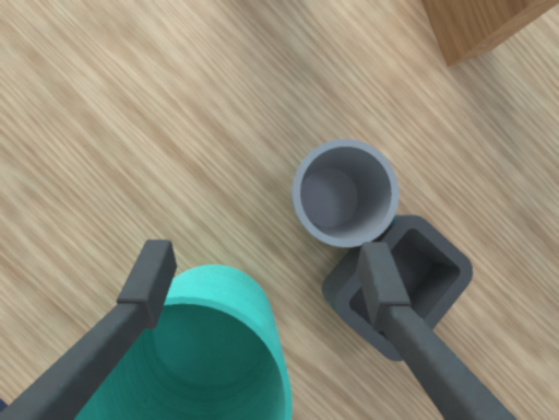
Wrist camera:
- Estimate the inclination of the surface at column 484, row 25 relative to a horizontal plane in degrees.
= 90
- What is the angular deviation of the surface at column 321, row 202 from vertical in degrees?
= 90
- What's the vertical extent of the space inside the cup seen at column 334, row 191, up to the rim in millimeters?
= 47
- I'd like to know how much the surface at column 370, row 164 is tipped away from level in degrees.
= 85
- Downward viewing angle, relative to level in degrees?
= 85
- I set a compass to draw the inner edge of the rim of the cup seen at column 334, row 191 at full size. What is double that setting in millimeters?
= 56
